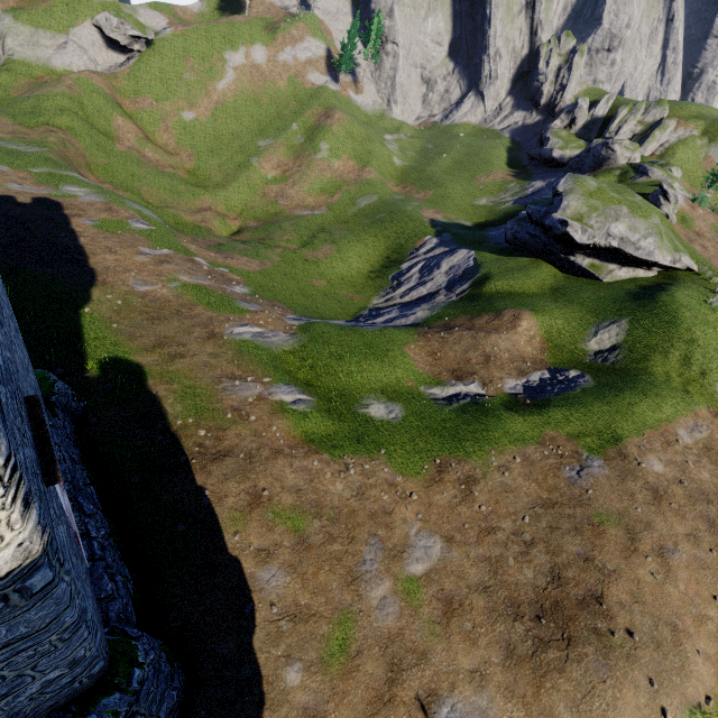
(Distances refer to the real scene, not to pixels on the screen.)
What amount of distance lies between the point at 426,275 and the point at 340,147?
108 ft

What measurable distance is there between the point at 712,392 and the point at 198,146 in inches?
2537

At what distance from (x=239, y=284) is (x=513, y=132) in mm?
62533

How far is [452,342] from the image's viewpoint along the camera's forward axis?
27078 millimetres

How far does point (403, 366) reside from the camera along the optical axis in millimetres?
24250

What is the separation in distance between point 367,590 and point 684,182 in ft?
222

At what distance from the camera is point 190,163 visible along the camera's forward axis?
51656mm

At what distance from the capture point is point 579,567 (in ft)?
48.1

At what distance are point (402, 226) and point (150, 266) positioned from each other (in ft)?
101

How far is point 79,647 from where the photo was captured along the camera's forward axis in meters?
6.00

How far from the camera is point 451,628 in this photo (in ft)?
42.6

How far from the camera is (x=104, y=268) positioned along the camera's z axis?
24.6m

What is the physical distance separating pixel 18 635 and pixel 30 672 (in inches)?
63.9

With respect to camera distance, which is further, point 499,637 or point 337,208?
point 337,208

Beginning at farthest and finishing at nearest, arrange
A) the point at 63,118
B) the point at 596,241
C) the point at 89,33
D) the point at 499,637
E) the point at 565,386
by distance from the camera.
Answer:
the point at 89,33 → the point at 63,118 → the point at 596,241 → the point at 565,386 → the point at 499,637

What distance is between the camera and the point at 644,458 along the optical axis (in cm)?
1872

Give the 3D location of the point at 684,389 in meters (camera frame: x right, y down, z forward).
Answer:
(20.50, 1.94, 22.58)

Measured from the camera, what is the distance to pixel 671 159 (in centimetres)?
5066

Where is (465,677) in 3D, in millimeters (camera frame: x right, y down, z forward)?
(3558, 10673, 12047)

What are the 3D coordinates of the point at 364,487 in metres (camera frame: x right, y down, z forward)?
(0.23, 5.77, 16.12)

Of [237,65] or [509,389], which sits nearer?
[509,389]

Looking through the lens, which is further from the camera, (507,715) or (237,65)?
(237,65)

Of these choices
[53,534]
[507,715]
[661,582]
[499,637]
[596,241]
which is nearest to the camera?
[53,534]
